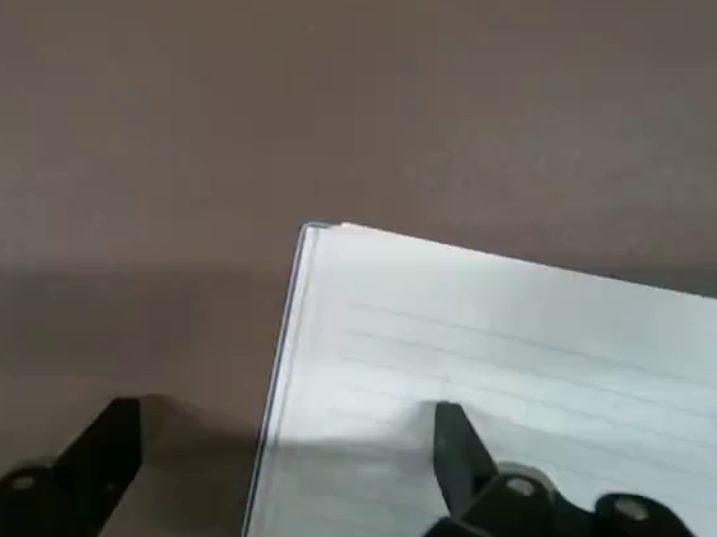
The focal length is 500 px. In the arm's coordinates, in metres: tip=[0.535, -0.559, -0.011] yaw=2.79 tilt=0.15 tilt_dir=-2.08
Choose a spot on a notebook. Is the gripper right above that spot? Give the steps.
Notebook: pixel (586, 379)
Spot straight below the gripper: (289, 407)
Gap right in the picture ≈ 0.085 m
Gap up in the picture ≈ 0.013 m
Picture right, in the arm's axes = (cos(yaw), sin(yaw)) = (cos(2.79), sin(2.79)) = (-0.939, 0.344)
Picture up, in the arm's axes = (-sin(yaw), cos(yaw)) = (-0.344, -0.939)
Move = gap right × picture right + gap up × picture up = 0.085 × (-0.939, 0.344) + 0.013 × (-0.344, -0.939) = (-0.084, 0.017) m
Goal = tip + move = (0.535, -0.559) + (-0.084, 0.017) = (0.451, -0.542) m
Length of the move = √((-0.084)² + 0.017²) = 0.086 m
Lined up (within 0.02 m)? 0.086 ≥ 0.02, so no
